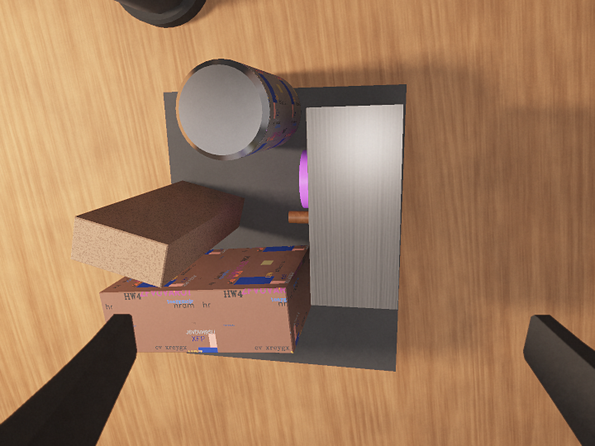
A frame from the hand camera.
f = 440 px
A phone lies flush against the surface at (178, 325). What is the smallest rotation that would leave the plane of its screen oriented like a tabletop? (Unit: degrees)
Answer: 0
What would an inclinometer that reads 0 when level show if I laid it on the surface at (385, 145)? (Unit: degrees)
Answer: 0
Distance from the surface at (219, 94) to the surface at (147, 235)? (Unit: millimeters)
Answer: 103
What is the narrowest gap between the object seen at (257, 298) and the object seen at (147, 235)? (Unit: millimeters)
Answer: 22
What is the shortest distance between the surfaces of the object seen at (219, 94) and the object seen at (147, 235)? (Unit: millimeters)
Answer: 52
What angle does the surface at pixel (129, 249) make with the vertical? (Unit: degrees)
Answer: 90
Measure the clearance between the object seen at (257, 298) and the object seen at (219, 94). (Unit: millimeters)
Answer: 97
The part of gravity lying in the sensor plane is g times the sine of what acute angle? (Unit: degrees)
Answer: 18
